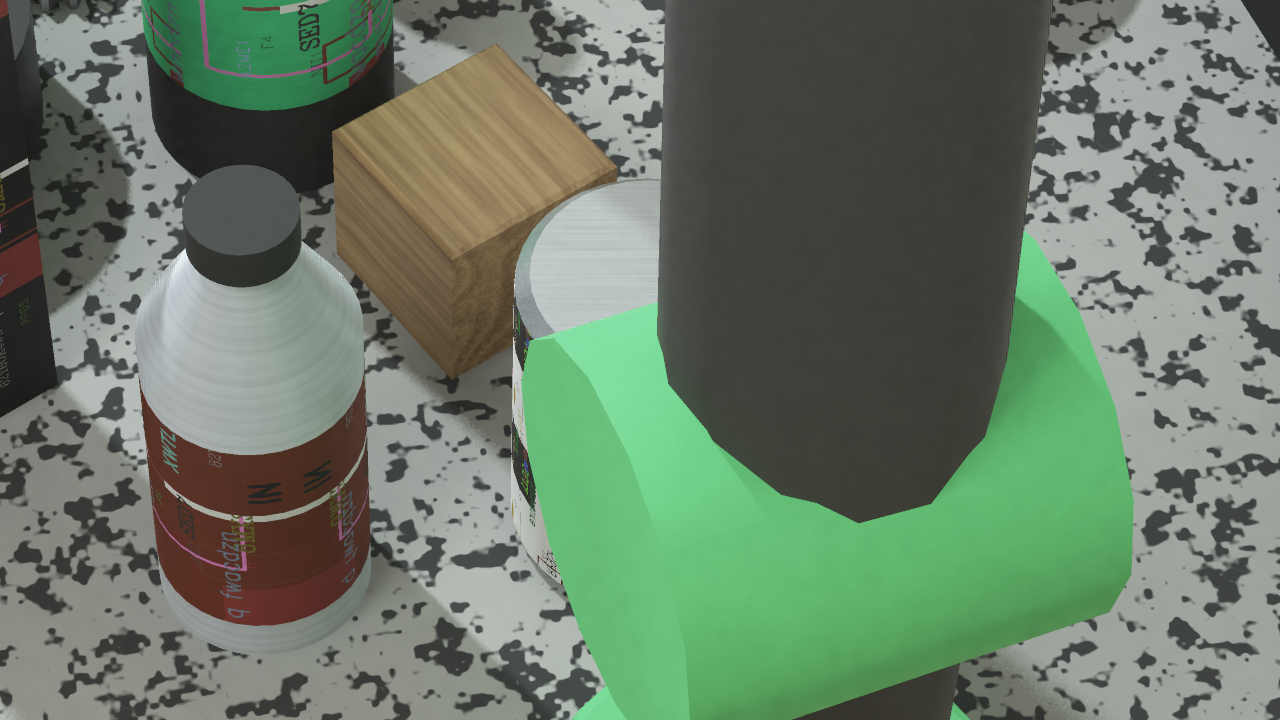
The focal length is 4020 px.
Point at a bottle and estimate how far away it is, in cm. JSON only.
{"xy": [255, 422], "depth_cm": 104.6}
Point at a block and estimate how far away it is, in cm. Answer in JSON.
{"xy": [456, 199], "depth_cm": 115.9}
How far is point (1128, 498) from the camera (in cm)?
90.5
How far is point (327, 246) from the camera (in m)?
1.224
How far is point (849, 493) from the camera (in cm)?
87.7
